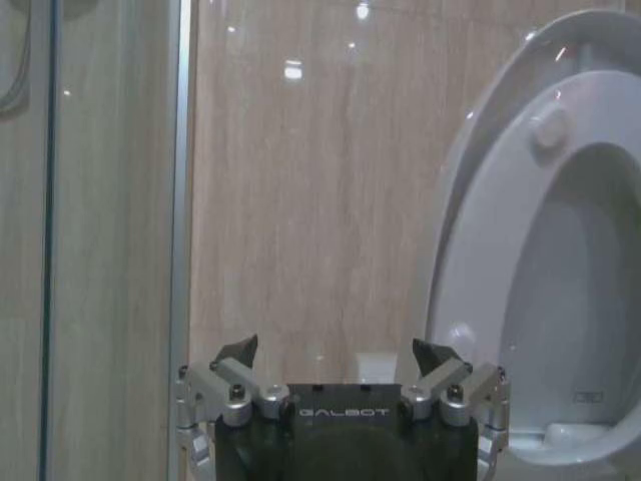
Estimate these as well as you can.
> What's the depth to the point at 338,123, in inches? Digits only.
31.3
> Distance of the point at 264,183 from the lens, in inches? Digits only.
30.7
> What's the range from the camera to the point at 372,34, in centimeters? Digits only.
80.0
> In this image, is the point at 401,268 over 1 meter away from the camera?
No
